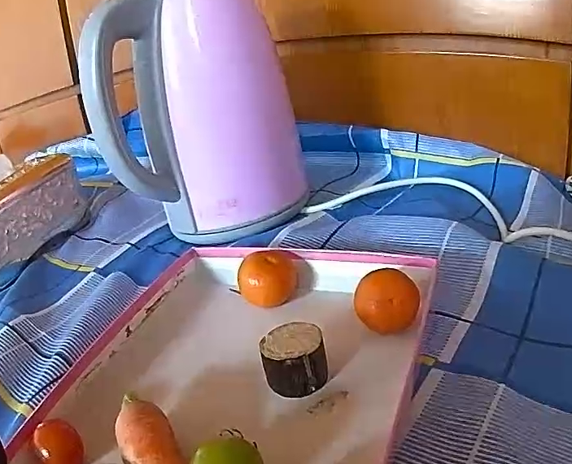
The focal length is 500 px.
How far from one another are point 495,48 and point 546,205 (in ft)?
0.59

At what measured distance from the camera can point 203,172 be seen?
43.0cm

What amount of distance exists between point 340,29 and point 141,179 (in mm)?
298

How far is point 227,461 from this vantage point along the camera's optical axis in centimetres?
19.1

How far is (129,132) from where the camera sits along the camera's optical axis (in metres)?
0.78

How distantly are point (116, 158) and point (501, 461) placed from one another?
1.134ft

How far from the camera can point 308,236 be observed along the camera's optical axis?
42.3 centimetres

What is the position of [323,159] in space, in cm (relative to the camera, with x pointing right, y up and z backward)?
(4.2, 8.7, -59.6)

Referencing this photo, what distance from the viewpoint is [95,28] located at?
0.35m

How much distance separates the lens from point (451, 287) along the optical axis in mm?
337

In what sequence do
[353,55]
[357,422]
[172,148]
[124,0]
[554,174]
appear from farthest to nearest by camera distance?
[353,55] → [554,174] → [172,148] → [124,0] → [357,422]

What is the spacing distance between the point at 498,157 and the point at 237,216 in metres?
0.28

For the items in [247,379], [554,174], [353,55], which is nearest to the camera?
[247,379]

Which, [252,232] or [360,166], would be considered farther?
[360,166]

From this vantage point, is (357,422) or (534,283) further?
(534,283)

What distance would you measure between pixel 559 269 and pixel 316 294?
179mm

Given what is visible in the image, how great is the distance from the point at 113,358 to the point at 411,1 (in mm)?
453

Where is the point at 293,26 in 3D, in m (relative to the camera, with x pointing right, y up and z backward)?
(0.001, 0.256, -0.582)

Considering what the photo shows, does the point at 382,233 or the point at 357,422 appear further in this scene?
the point at 382,233

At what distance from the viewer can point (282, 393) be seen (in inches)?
10.08

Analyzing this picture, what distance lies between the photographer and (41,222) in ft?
1.80

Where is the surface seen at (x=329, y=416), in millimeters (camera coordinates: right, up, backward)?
(22, -93, -240)

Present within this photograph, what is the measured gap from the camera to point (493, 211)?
1.431 feet
